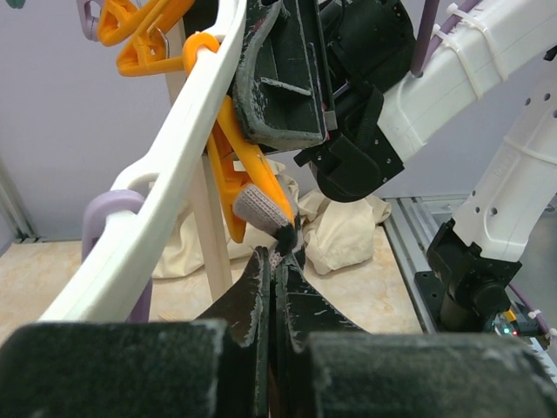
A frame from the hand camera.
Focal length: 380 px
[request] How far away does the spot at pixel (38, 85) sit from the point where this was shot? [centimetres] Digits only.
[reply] 62.5
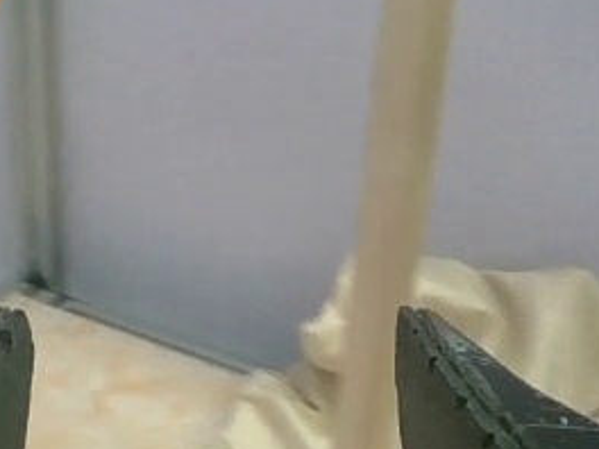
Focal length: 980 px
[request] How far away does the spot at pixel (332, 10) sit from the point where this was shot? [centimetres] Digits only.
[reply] 70.2
